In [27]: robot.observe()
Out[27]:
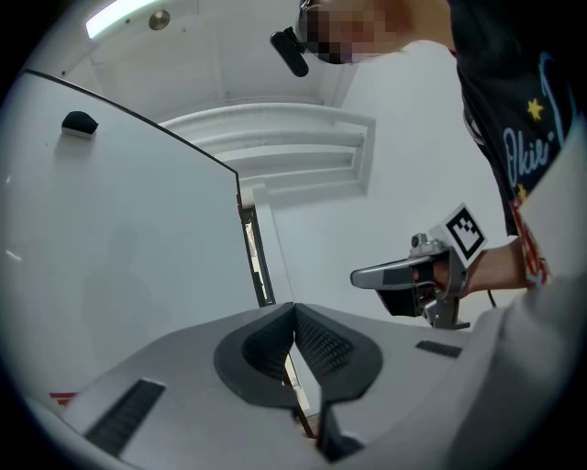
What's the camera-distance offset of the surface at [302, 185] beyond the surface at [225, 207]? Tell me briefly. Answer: Close to 57.2 centimeters.
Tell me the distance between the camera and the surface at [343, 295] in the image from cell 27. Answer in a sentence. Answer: It's 93.6 centimeters away.
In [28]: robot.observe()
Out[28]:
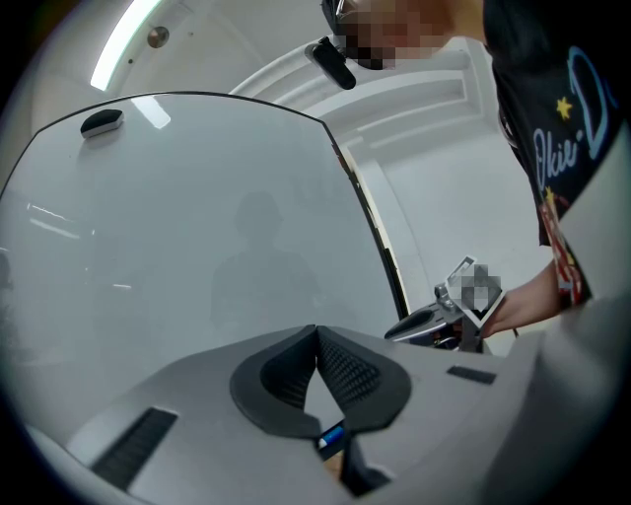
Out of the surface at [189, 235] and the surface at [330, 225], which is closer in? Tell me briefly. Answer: The surface at [189, 235], by the look of it.
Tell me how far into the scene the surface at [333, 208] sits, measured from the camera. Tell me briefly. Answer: Close to 35.2 centimeters.
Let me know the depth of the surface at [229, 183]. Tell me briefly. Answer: 23.5 centimeters.
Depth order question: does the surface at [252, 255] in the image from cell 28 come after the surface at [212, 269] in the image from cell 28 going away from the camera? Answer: yes
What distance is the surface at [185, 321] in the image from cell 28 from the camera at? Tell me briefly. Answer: 14.8 centimeters.
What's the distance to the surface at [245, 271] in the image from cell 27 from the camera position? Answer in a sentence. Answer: It's roughly 55.9 centimeters from the lens.
